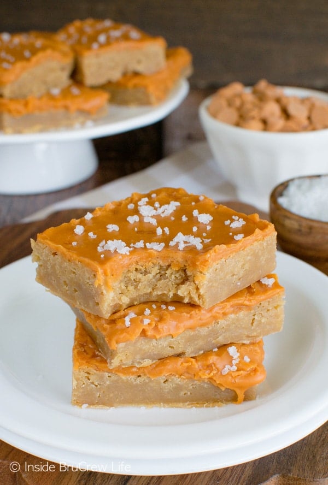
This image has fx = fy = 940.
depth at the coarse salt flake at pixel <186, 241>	0.268 m
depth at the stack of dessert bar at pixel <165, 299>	0.273 m
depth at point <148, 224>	0.279 m
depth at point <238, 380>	0.267 m
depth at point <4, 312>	0.305 m
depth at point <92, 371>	0.269 m
